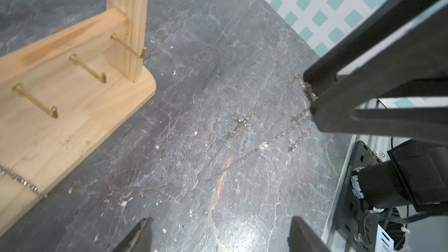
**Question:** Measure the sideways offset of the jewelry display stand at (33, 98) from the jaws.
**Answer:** 12.5 centimeters left

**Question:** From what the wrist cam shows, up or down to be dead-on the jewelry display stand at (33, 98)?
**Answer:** up

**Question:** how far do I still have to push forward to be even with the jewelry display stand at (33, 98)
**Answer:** roughly 6.2 centimeters

